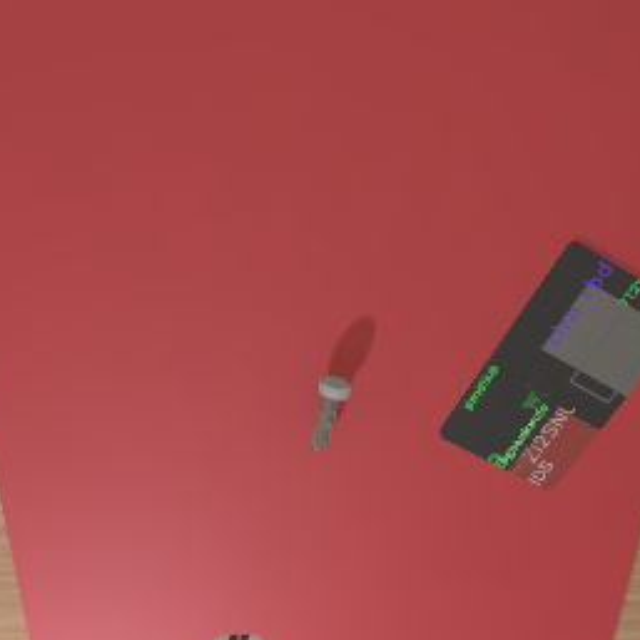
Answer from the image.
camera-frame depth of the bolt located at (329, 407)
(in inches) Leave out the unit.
10.2
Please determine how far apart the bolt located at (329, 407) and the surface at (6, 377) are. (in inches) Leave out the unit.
4.7
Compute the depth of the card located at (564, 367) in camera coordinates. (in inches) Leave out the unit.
10.2
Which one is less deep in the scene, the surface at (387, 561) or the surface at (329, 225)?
surface at (329, 225)
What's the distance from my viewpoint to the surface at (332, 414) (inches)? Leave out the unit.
10.3
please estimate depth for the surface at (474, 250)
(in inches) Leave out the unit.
9.7
